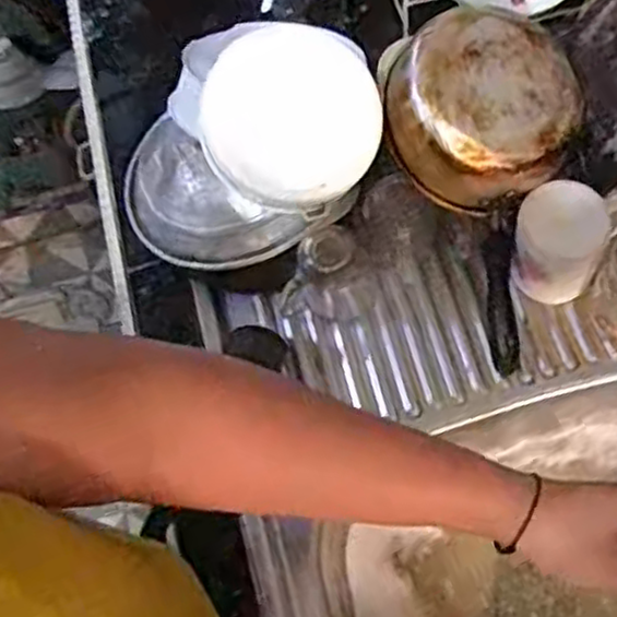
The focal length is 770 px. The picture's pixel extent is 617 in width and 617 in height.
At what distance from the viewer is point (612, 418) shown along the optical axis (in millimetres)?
786

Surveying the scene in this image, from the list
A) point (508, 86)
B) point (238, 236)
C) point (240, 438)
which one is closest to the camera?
point (240, 438)

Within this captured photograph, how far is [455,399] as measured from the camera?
722 millimetres

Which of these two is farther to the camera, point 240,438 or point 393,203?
point 393,203

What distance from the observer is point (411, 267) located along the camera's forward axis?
0.725 m

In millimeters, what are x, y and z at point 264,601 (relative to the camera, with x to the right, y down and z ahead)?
(-34, 249, 677)

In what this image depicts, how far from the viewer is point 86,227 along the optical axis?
5.961 feet

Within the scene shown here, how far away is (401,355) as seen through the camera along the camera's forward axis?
74.1cm

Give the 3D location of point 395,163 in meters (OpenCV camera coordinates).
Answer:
(0.080, -0.131, 0.683)

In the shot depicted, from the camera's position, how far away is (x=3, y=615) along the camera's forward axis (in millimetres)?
273

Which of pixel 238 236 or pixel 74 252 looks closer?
pixel 238 236

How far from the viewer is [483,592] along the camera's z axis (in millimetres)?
761

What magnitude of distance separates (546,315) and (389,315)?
154 millimetres

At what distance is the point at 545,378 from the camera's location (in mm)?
696

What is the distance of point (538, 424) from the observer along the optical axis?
788 millimetres

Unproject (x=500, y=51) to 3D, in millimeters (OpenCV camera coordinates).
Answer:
(169, -225, 652)

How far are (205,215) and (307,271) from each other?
0.111m

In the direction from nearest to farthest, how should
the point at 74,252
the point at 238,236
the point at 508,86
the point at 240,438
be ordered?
the point at 240,438, the point at 508,86, the point at 238,236, the point at 74,252

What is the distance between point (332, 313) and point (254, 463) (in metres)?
0.327

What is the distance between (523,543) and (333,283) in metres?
0.350

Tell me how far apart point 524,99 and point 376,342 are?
0.873 feet

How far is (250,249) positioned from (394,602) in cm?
38.2

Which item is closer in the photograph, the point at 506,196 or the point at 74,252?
the point at 506,196
